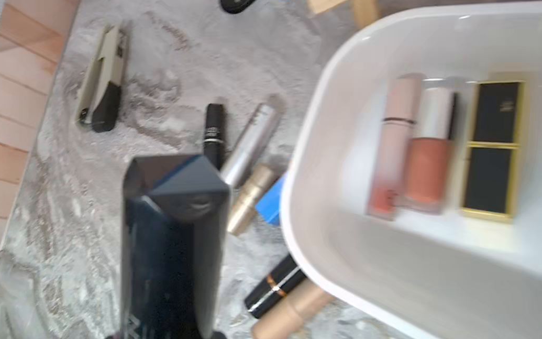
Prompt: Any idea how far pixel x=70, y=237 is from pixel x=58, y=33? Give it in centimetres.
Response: 42.0 cm

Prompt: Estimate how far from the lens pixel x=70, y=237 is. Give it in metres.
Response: 0.453 m

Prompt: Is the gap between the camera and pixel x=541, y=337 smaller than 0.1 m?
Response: No

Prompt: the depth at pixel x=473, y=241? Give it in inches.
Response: 10.2 in

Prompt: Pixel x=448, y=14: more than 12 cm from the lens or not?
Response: Yes

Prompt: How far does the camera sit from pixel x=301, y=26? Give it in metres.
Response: 0.353 m

